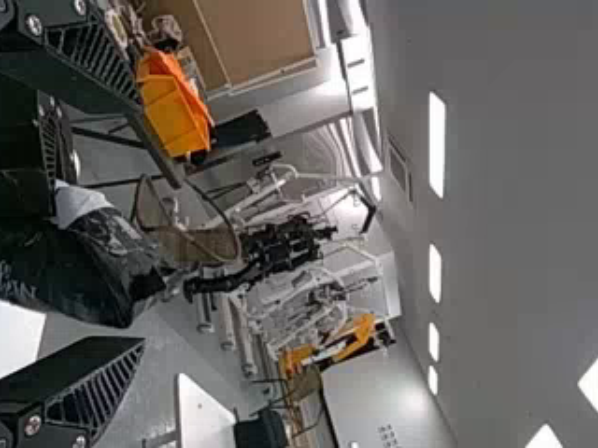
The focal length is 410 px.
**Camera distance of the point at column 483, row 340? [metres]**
I'd estimate 5.036 m.

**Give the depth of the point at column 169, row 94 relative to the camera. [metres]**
That's 1.384 m.

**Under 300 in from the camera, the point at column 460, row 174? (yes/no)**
Yes.

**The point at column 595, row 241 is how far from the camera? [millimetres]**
Roughly 2465 mm from the viewpoint.

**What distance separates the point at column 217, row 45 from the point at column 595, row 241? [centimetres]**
About 317.4 cm.

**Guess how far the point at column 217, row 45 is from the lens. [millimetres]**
Approximately 3499 mm.

